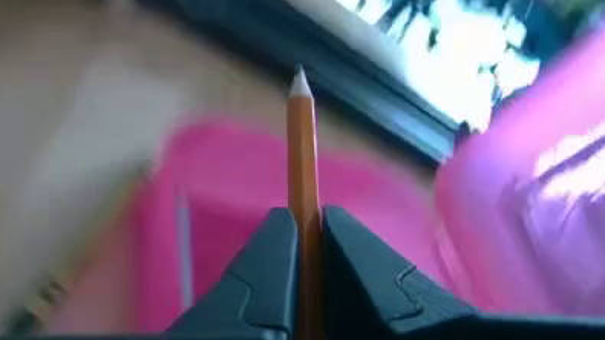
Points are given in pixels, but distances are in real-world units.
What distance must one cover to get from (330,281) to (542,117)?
16.2 centimetres

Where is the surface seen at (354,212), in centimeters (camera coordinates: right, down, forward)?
(2.4, 1.9, 23.9)

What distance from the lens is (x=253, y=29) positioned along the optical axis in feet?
0.93

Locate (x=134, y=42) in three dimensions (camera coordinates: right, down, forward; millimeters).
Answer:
(-82, -62, 232)

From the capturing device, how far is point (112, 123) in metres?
0.20

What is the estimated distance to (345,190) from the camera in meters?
0.24

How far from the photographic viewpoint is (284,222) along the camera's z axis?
0.313ft

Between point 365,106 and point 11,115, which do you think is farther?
point 365,106

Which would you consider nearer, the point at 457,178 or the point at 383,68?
the point at 457,178

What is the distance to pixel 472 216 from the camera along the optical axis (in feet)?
0.74

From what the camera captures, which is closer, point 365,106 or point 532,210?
point 532,210

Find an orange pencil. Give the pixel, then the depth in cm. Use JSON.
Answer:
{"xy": [302, 196], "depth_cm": 10.5}

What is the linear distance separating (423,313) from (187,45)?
0.739 ft

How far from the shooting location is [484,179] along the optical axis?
0.737 feet

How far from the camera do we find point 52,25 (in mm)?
204

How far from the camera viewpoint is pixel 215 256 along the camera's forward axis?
18.9 centimetres

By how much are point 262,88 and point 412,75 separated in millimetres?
156

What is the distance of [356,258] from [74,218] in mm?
121
